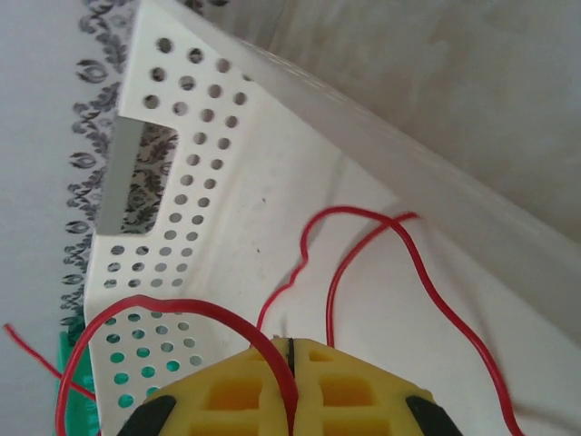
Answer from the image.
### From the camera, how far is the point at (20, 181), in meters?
Approx. 0.219 meters.

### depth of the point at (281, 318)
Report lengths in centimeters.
Approx. 21.1 centimeters.

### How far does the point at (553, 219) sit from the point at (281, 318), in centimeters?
Approx. 14.7 centimeters.

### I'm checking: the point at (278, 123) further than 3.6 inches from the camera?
Yes.

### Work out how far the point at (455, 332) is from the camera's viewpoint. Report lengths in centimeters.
Approx. 12.6 centimeters.

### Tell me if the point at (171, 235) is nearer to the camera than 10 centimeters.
No.

